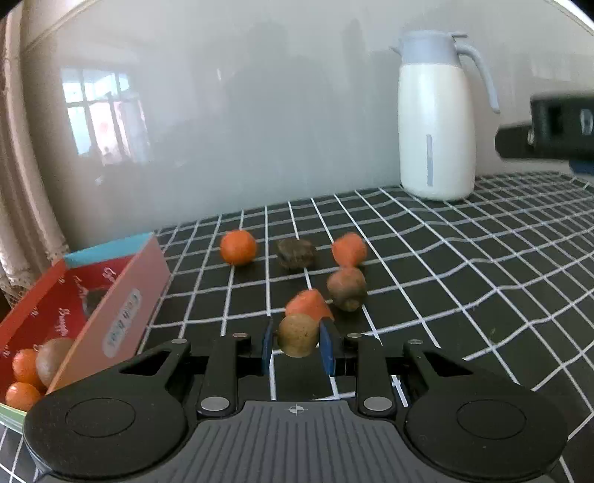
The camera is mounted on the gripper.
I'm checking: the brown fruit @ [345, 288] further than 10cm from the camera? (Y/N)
Y
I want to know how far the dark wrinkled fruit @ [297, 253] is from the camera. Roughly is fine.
27cm
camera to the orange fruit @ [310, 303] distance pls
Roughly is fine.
20cm
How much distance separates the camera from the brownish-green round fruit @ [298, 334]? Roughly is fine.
13cm
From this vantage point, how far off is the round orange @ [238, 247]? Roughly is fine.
29cm
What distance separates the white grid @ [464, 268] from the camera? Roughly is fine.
23cm
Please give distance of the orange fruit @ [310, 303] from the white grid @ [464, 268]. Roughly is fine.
16cm
